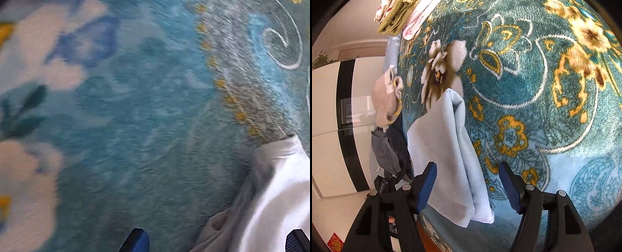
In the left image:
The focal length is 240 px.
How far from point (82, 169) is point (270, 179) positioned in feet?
0.379

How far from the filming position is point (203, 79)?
156mm

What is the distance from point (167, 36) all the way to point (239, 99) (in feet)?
0.227

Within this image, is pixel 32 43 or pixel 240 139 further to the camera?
pixel 240 139

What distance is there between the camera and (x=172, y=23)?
0.499ft

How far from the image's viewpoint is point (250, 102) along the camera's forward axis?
0.558 feet

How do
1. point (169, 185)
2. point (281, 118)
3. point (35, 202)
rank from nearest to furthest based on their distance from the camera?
point (35, 202) → point (169, 185) → point (281, 118)

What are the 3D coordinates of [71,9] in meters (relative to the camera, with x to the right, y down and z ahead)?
(-0.054, -0.071, 0.126)

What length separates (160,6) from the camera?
0.491 feet

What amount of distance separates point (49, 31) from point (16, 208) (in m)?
0.094

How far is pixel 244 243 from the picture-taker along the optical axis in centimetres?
12.0

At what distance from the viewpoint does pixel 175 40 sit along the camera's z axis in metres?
0.151

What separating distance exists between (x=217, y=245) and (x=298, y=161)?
8.8cm

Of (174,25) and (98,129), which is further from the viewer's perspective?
(174,25)

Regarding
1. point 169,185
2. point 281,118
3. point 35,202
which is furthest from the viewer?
point 281,118

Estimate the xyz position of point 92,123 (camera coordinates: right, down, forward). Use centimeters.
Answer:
(-3.3, -0.2, 12.4)

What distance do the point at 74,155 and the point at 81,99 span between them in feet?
0.095

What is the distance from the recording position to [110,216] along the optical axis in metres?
0.120

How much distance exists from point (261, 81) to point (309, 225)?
0.401 ft

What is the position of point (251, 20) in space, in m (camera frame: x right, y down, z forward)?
(0.079, -0.098, 0.185)

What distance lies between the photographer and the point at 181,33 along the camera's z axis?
15.4cm

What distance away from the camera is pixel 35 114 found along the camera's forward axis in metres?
0.113

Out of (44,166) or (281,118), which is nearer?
(44,166)
